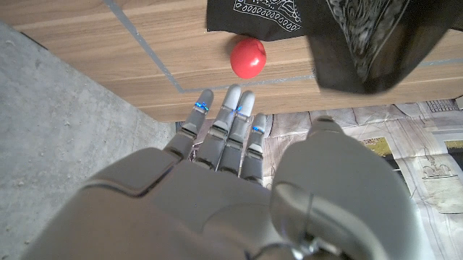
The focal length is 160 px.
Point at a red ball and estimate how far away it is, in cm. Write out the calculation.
Location: (247, 56)
Endpoints: (229, 58), (266, 58)
Apparent size = 266 - 229 = 37 px
True size: about 7.9 cm
Distance from the camera = focal length * true size / apparent size = 160 * 7.9 / 37 = 34.2 cm
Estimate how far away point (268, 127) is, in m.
0.767
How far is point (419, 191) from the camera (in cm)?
56.8
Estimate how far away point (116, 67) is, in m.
0.424
